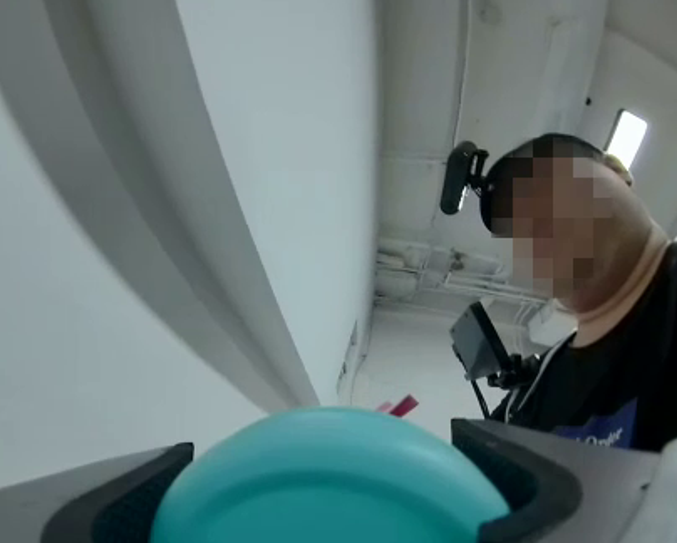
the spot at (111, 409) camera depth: 11.7 inches
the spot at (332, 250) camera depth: 35.3 inches
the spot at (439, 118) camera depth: 58.2 inches
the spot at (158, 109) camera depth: 10.7 inches
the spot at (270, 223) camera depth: 18.1 inches
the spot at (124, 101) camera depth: 10.6 inches
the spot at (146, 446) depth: 14.1 inches
